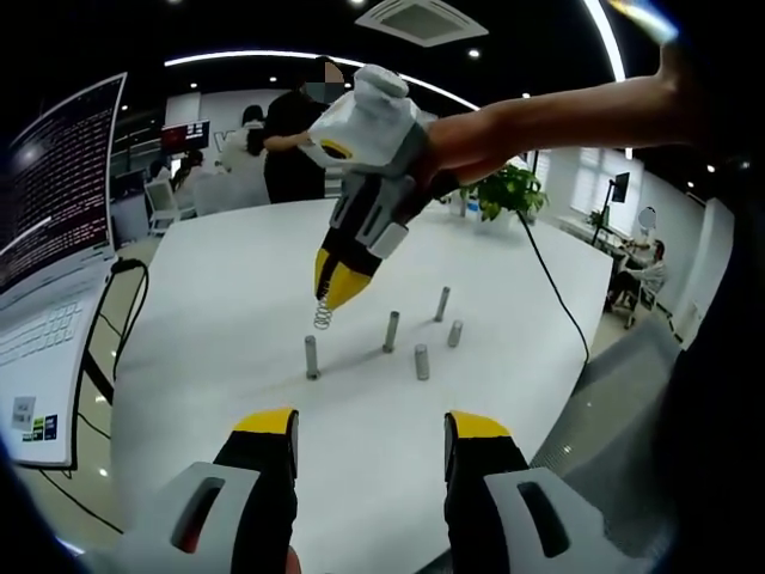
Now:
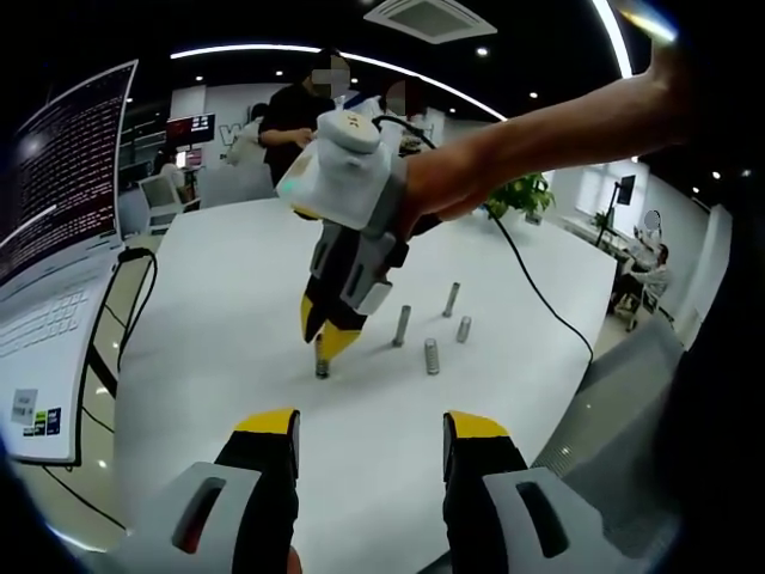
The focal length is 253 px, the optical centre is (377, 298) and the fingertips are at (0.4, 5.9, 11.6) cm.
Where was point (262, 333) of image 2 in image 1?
[258, 339]
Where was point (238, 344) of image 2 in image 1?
[234, 350]
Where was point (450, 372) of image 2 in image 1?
[442, 376]
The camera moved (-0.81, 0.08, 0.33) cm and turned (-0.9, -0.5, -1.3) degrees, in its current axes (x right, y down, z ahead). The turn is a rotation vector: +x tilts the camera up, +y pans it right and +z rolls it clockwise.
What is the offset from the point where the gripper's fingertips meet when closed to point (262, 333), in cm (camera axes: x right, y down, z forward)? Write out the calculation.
Same point in image 1: (258, 339)
Lens distortion: small
Corrected for the turn = (258, 339) rotated by (0.9, 0.5, 1.3) degrees = (260, 332)
Disparity in x = 260 - 262 = -2 px, too small to triangulate
Estimated depth ~ 31.6 cm
Right of the camera ~ -15.5 cm
Down from the camera ~ 4.7 cm
From the fingertips = (right, down, depth) - fingertips = (-15.5, 4.7, 31.6) - (0.4, 5.9, 11.6) = (-15.9, -1.2, 20.0) cm
Between the fingers? no
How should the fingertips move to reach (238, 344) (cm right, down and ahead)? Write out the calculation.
Same point in image 1: (234, 350)
Lens distortion: too large to triangulate
Estimated depth ~ 28.9 cm
Right of the camera ~ -17.9 cm
Down from the camera ~ 6.0 cm
From the fingertips = (right, down, depth) - fingertips = (-17.9, 6.0, 28.9) - (0.4, 5.9, 11.6) = (-18.3, 0.1, 17.3) cm
Between the fingers? no
